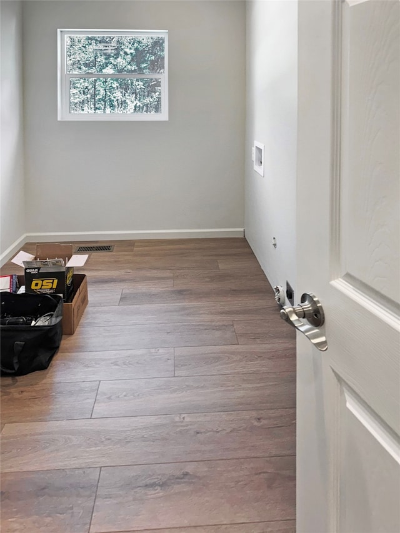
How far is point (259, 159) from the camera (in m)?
4.254
